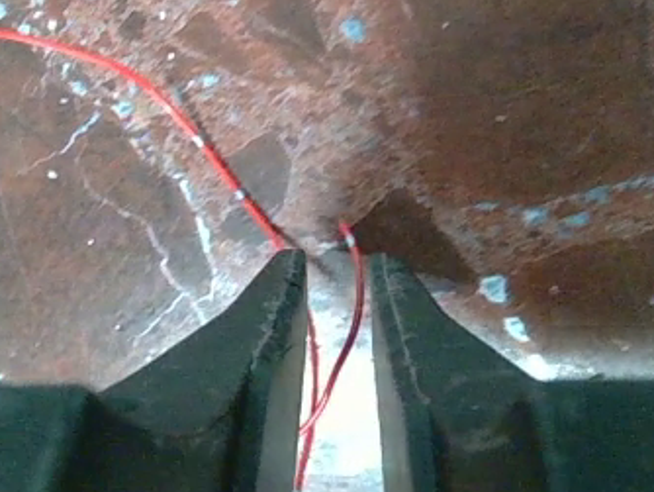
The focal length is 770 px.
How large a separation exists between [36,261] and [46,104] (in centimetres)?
3.8

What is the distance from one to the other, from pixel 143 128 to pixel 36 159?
0.098 ft

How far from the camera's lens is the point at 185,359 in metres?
0.092

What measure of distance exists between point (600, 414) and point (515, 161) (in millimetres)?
117

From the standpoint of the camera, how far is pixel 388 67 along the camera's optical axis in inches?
5.77

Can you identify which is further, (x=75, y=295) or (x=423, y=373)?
(x=75, y=295)

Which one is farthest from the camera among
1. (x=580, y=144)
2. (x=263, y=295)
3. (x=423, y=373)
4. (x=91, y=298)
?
(x=91, y=298)

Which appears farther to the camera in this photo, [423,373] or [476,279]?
[476,279]

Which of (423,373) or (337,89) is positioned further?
(337,89)

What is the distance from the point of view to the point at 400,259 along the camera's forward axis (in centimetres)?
15.8

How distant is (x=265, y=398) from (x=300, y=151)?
8.4 centimetres

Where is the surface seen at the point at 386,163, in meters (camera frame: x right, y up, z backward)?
(0.012, 0.017, -0.153)

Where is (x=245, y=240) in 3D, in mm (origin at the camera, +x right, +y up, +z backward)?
(-17, 2, -167)

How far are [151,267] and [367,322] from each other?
0.051 metres

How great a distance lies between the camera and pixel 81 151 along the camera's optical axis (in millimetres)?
173

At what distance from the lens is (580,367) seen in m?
0.154

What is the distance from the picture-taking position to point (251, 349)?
95 mm

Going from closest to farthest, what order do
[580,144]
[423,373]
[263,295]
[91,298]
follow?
[423,373] → [263,295] → [580,144] → [91,298]

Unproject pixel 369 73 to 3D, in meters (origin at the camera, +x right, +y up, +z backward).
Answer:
(0.008, 0.034, -0.148)

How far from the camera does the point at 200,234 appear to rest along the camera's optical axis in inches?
6.70

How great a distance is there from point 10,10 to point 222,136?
5.6 centimetres

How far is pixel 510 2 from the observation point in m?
0.136

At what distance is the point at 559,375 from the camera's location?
0.156 m
